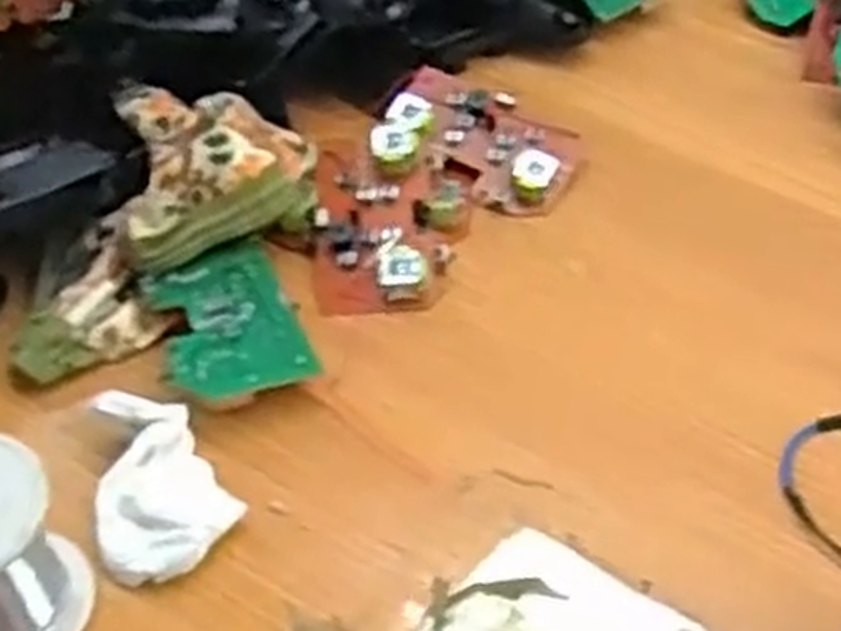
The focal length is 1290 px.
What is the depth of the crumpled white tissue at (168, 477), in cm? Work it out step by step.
Endpoints: (138, 395), (138, 587)
Real span ≈ 7.1 cm
Span in the image = 587 - 395 = 192 px
Distance = focal length · real span / span in the image = 1290 · 7.1 / 192 = 47.7 cm
